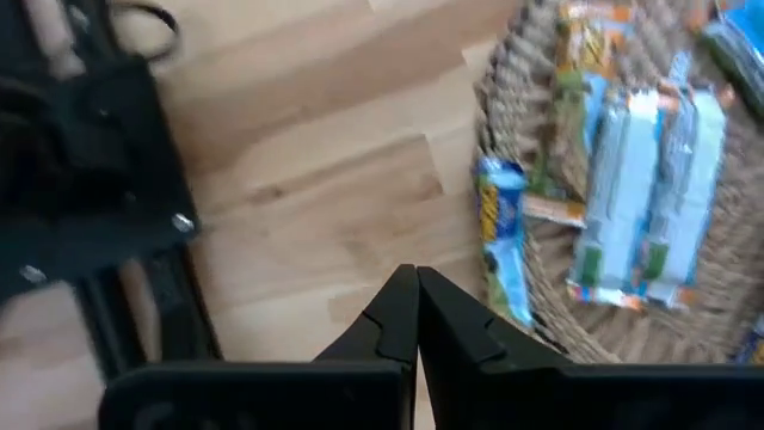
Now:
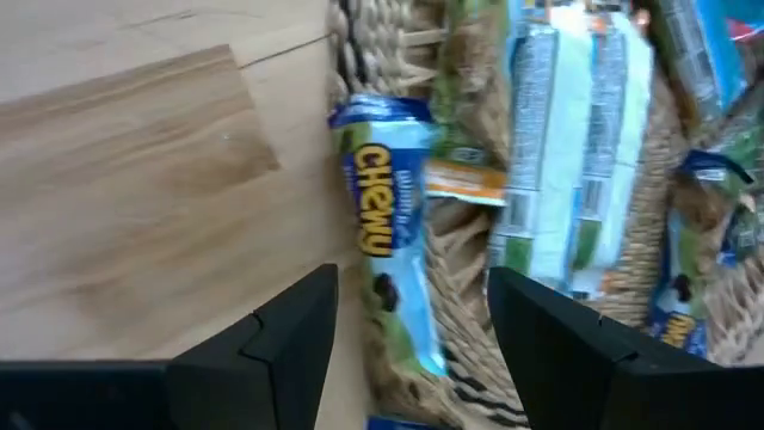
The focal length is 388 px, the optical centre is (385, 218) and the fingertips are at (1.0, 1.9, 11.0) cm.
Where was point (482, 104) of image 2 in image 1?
[563, 162]
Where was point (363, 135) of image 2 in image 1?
[485, 181]
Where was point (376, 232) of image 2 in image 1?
[489, 230]
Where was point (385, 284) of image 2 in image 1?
[490, 258]
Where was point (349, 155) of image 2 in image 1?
[479, 190]
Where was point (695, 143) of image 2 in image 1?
out of view
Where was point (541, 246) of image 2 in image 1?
[610, 256]
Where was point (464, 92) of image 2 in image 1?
[552, 155]
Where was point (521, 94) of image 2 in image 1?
[598, 155]
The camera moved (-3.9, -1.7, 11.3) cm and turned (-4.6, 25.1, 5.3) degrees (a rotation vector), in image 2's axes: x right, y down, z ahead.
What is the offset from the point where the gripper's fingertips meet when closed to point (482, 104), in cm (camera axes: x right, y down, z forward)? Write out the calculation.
Match in image 1: (563, 162)
Lens distortion: small
Corrected for the turn = (563, 162) rotated by (4.6, -25.1, -5.3) degrees = (377, 128)
Shift in x = 377 - 482 = -105 px
Pixels from centre = 377 - 385 = -8 px
Depth = (focal length × move right - pixels from centre × move ahead) / shift = (388 × (-3.9) - (-8) × 11.3) / (-105) = (-1513.2 - (-90.4)) / (-105) = -1422.8 / (-105) = 13.6 cm
Right of the camera = (x - centre x) × depth / focal length = (482 - 385) × 13.6 / 388 = 3.4 cm
Down from the camera = (y - centre y) × depth / focal length = (104 - 218) × 13.6 / 388 = -4.0 cm
From the fingertips = (right, down, depth) - fingertips = (3.4, -4.0, 13.6) - (1.0, 1.9, 11.0) = (2.4, -5.9, 2.6) cm
Is that point where the fingertips would close? no
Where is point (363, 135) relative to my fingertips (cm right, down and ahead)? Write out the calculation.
Match in image 1: (485, 181)
Lens distortion: small
Corrected for the turn = (485, 181) rotated by (4.6, -25.1, -5.3) degrees = (307, 148)
Shift in x = 307 - 363 = -56 px
Pixels from centre = 307 - 385 = -78 px
Depth = (focal length × move right - pixels from centre × move ahead) / shift = (388 × (-3.9) - (-78) × 11.3) / (-56) = (-1513.2 - (-881.4)) / (-56) = -631.8 / (-56) = 11.3 cm
Right of the camera = (x - centre x) × depth / focal length = (363 - 385) × 11.3 / 388 = -0.6 cm
Down from the camera = (y - centre y) × depth / focal length = (135 - 218) × 11.3 / 388 = -2.4 cm
From the fingertips = (right, down, depth) - fingertips = (-0.6, -2.4, 11.3) - (1.0, 1.9, 11.0) = (-1.6, -4.3, 0.3) cm
Is that point where the fingertips would close? no
